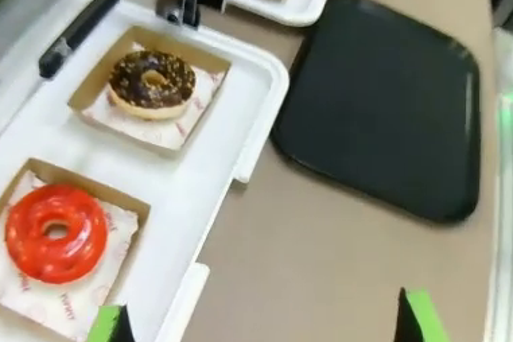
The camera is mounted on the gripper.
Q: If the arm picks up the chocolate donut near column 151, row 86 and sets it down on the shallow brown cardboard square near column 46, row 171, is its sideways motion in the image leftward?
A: yes
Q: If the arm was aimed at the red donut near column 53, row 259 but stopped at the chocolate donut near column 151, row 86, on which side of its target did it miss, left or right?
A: right
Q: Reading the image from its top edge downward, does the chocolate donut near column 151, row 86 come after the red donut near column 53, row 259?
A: no
